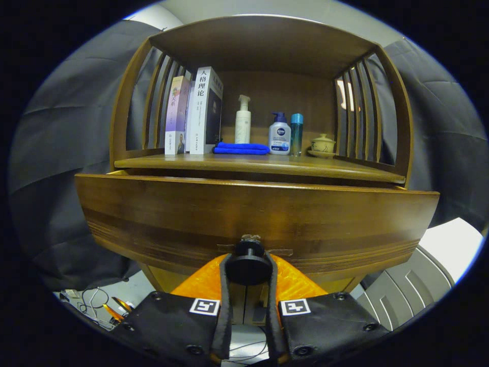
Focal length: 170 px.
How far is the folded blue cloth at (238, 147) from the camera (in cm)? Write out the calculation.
True size ≈ 14.0 cm
Endpoints: (214, 147), (269, 148)
Apparent size = √((269 − 214)² + (148 − 147)²) = 55 px
Depth = focal length × true size / apparent size = 170 × 14.0 / 55 = 43.3 cm
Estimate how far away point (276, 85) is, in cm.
50.0
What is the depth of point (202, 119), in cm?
34.7
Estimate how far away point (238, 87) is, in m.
0.507
